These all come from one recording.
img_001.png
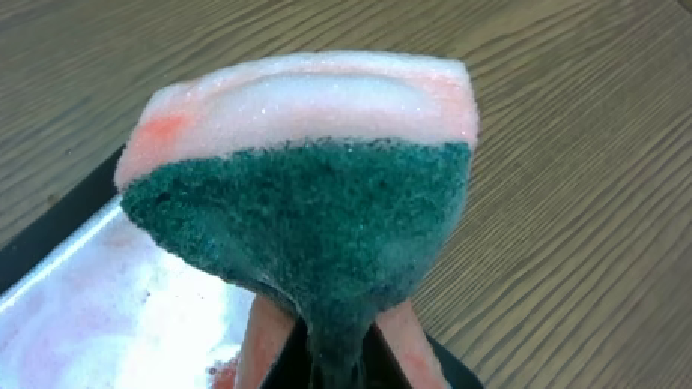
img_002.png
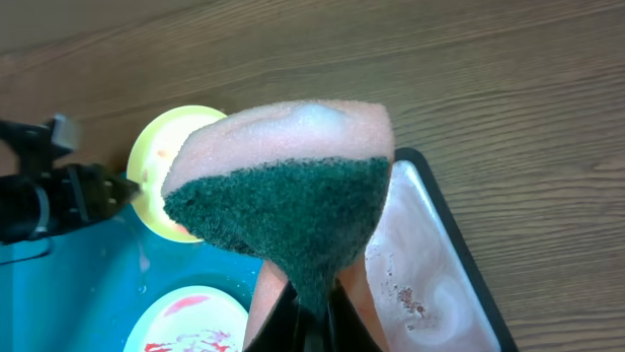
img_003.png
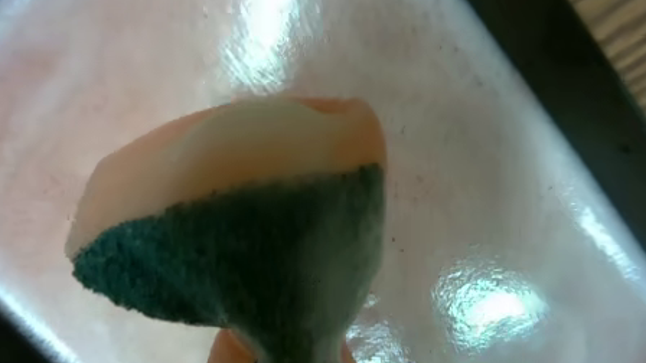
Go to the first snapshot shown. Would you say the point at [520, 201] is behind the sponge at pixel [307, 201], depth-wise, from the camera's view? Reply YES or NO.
YES

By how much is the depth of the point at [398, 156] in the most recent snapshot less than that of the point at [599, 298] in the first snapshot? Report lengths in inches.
8.4

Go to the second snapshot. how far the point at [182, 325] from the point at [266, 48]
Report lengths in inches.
16.2

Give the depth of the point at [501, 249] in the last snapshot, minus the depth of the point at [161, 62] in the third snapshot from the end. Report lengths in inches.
-8.3

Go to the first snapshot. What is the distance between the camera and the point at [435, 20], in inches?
16.1

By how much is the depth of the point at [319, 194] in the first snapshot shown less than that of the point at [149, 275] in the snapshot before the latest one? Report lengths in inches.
15.0

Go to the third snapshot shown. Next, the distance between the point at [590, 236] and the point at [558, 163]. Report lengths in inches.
1.0

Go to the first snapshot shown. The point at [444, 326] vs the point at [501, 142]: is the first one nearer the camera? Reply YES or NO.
YES

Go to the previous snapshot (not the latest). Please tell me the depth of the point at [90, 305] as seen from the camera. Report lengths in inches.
18.0

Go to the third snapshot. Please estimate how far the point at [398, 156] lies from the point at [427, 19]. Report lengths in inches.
1.5

